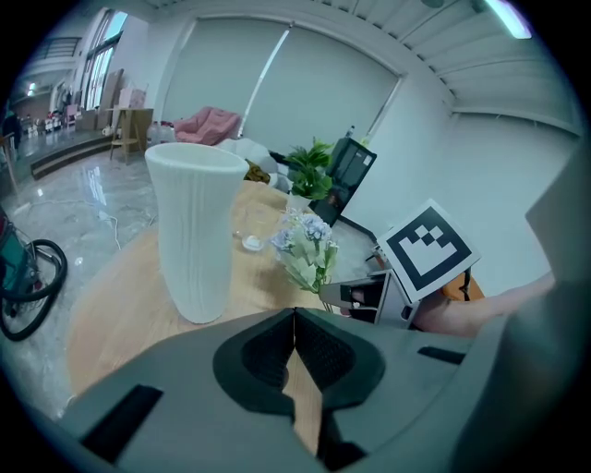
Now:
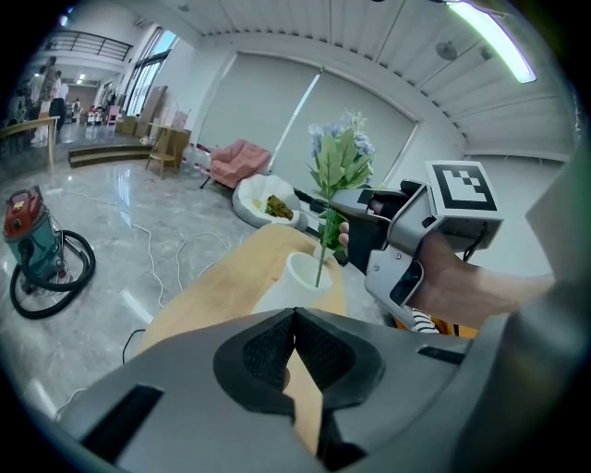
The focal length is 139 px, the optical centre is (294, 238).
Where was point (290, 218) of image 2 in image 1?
[267, 182]
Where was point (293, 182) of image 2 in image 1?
[267, 144]
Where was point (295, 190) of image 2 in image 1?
[271, 152]
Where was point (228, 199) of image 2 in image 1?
hidden
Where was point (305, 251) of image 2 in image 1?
[276, 206]
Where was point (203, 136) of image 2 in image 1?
[167, 112]
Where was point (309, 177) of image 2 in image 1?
[285, 133]
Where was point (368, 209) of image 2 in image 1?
moved
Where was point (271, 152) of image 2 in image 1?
[241, 116]
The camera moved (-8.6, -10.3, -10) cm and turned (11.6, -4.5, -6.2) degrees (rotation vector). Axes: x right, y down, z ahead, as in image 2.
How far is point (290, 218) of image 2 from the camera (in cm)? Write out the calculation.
In image 1: (267, 182)
Lens distortion: small
With the camera's turn undone = (267, 182) rotated by (-11.6, 4.5, 6.2) degrees = (284, 211)
Shift in y = 211 - 218 = -7 px, too small to triangulate
Depth: about 181.9 cm
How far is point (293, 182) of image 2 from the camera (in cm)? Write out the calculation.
In image 1: (267, 144)
Lens distortion: too large to triangulate
Depth: about 225.1 cm
